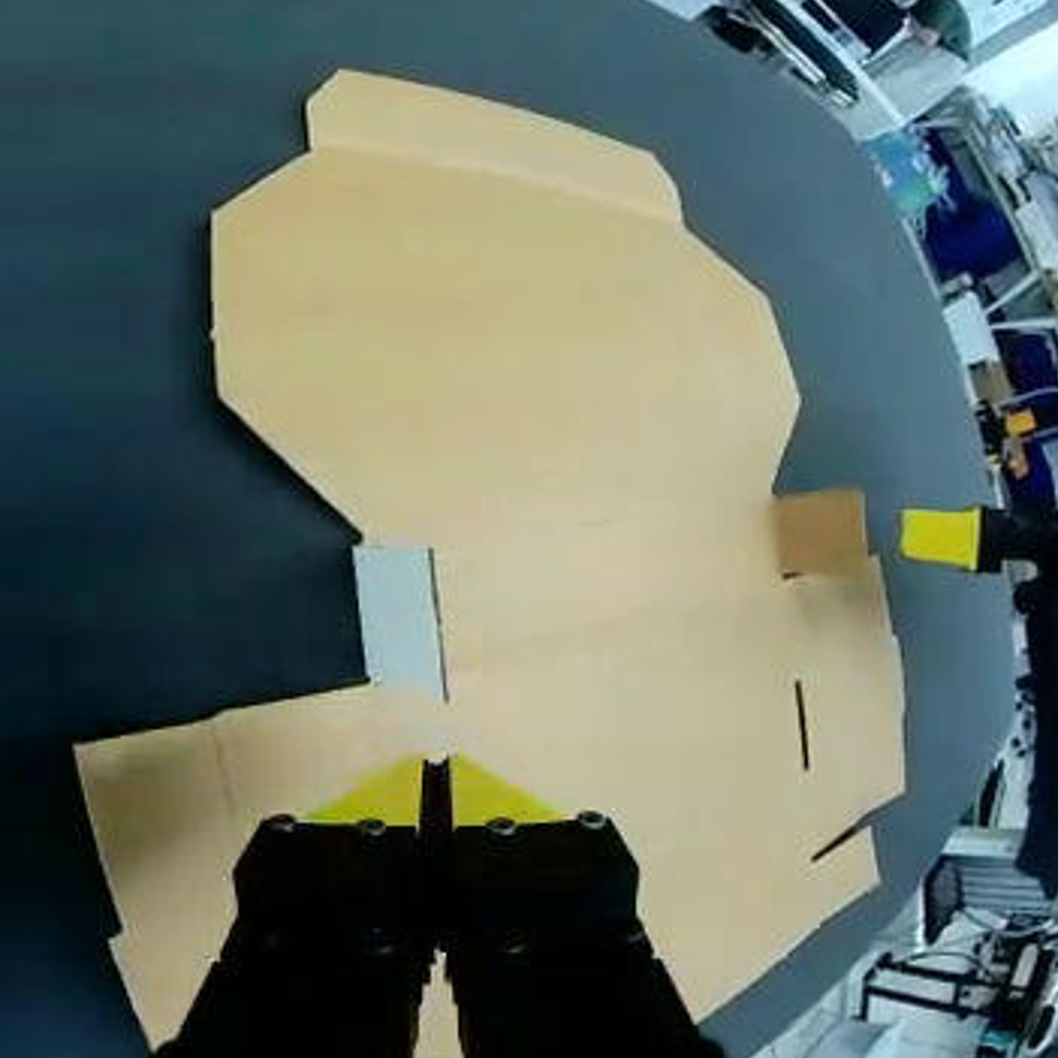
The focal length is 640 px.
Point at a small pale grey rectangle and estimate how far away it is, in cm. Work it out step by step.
Pixel: (396, 619)
Endpoints: (392, 549), (405, 684)
Span in pixels = sqrt((405 - 392)^2 + (684 - 549)^2) = 136 px
Real span ≈ 3.7 cm
Depth = focal length * real span / span in pixels = 640 * 3.7 / 136 = 17.4 cm
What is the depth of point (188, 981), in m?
0.120
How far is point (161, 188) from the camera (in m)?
0.166
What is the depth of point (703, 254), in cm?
27.1
